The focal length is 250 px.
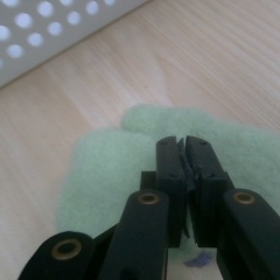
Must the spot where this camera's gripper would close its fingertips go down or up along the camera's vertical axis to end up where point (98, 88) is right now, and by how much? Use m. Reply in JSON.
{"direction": "up", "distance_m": 0.043}

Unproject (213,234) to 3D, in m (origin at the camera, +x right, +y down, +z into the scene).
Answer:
(0.022, 0.028, 0.075)

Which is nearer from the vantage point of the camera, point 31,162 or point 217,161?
point 217,161

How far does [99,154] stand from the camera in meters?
0.15

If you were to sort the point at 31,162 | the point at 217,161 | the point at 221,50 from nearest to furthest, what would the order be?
the point at 217,161 → the point at 31,162 → the point at 221,50

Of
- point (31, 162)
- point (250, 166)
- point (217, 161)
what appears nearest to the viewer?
point (217, 161)

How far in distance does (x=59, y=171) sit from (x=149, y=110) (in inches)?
2.70

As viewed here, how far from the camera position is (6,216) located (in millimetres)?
151

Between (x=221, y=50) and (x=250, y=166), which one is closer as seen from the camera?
(x=250, y=166)

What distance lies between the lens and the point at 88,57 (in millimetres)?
193

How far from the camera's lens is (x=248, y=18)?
0.20m

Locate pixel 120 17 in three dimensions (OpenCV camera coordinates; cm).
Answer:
(-1.5, -9.7, 20.1)

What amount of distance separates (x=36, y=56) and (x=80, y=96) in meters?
0.04

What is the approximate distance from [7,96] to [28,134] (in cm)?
3.7

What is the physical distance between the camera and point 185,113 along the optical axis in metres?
0.16

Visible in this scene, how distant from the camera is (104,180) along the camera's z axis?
136 millimetres

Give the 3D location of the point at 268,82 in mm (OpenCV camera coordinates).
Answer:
(90, -40, 171)

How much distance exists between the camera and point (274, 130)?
15.6cm

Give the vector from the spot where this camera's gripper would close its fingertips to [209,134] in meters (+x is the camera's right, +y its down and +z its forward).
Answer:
(0.024, -0.010, 0.034)

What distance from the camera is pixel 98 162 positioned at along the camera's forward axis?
145mm

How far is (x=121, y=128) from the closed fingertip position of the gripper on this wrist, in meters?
0.06

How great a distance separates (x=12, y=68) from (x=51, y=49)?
3.0 cm

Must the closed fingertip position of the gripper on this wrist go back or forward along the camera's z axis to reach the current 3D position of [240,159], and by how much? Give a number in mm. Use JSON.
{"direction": "forward", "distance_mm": 24}

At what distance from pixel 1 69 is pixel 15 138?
4.7 cm

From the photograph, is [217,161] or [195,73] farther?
[195,73]

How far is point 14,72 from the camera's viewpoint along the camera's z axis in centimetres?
18.1
